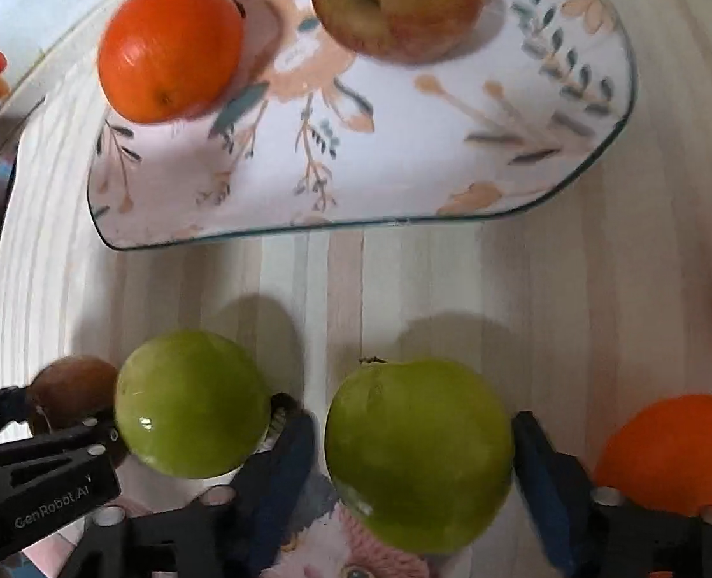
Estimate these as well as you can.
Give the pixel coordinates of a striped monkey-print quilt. I can't tell, because I don't see any striped monkey-print quilt.
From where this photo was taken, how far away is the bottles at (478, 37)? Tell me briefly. This photo doesn't show any bottles.
